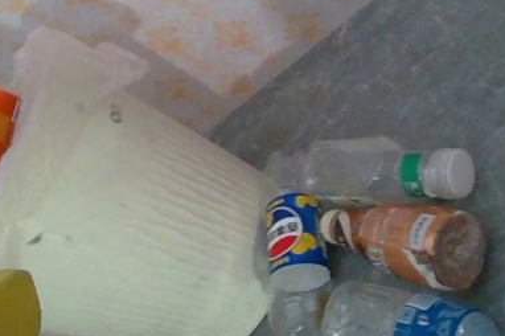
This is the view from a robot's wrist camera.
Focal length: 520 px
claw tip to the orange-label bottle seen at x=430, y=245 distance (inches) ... 11.4
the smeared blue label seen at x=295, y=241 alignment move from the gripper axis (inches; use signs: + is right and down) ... 0.1, 10.1
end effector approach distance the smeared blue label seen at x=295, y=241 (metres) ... 0.308
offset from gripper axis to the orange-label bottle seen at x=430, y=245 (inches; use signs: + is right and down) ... 3.7, 6.9
